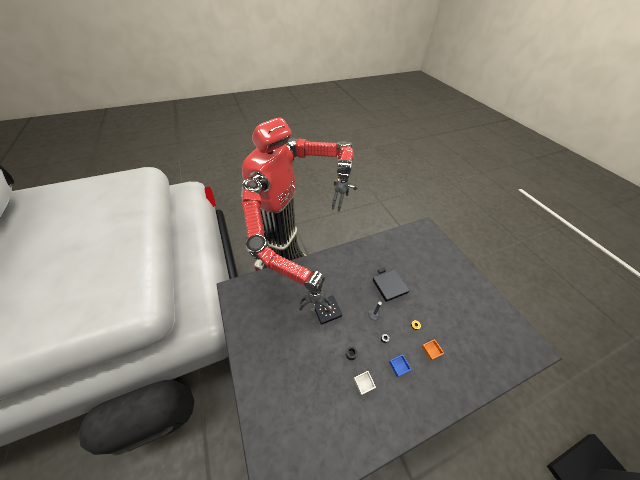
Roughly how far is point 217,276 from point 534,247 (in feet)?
11.135

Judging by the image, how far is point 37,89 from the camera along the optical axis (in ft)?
13.917

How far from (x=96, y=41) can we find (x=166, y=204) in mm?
4519

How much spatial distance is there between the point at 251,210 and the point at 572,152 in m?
5.670

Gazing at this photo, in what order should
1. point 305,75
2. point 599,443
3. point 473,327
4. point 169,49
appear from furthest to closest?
1. point 305,75
2. point 169,49
3. point 599,443
4. point 473,327

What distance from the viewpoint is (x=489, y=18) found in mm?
4831

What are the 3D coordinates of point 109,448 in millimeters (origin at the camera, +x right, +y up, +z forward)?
(-1136, -1125, 1330)

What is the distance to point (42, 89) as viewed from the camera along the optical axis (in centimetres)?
426.5

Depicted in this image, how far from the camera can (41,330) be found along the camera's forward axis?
1.187 m

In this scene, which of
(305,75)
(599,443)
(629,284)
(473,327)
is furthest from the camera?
(305,75)

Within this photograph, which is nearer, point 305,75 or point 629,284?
point 629,284

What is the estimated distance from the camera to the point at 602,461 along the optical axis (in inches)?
64.32

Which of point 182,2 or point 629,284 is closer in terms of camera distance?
point 629,284

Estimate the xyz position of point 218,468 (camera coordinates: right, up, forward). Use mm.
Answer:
(-658, -1481, 1598)

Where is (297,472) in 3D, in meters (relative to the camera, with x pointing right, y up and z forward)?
(-0.089, -0.922, 0.977)

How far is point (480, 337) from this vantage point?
4.374 feet

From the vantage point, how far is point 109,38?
4.131 metres

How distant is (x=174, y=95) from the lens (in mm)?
5032

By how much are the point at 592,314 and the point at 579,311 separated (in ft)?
0.364

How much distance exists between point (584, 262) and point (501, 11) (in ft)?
16.172

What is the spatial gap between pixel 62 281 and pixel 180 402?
959 millimetres

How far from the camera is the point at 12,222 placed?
5.291ft

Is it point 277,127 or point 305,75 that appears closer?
point 277,127
